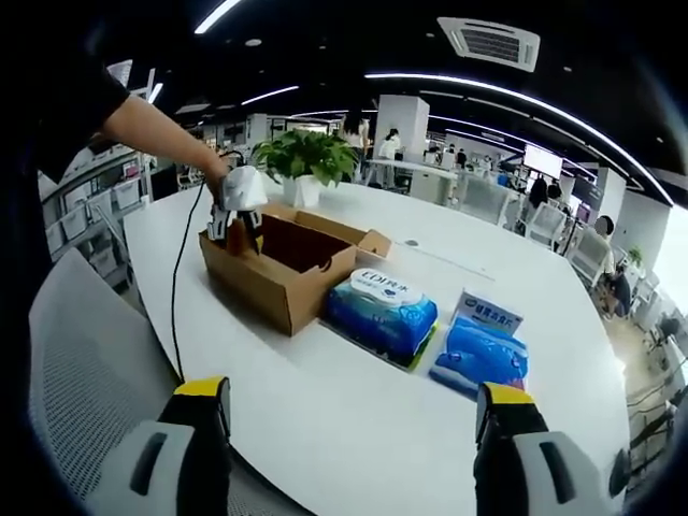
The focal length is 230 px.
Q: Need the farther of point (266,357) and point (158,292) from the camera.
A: Point (158,292)
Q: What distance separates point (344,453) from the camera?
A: 181 millimetres
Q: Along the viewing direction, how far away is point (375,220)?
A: 743 millimetres
